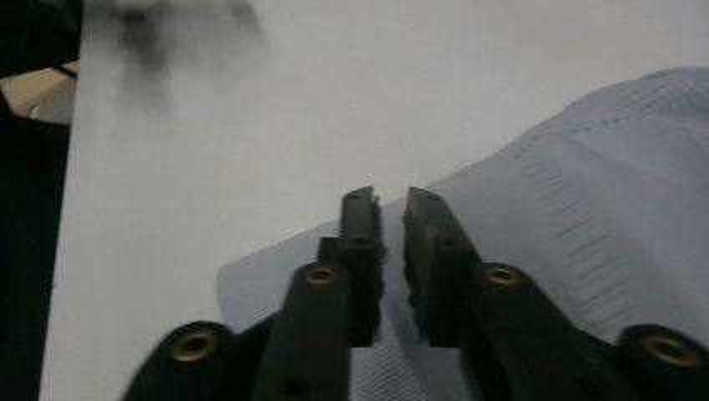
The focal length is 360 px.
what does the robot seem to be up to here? looks like picking up or handling fabric
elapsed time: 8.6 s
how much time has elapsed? 8.6 s
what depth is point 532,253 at Depth: 111 mm.
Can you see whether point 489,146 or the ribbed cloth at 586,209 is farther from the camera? Point 489,146 is the more distant one.
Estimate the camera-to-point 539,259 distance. The camera is 108 mm from point 539,259.
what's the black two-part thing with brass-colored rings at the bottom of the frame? It's the robot's gripper, with its two fingers pointing forward.
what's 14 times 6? 14 times 6 is 84.
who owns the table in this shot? can't tell from a photo
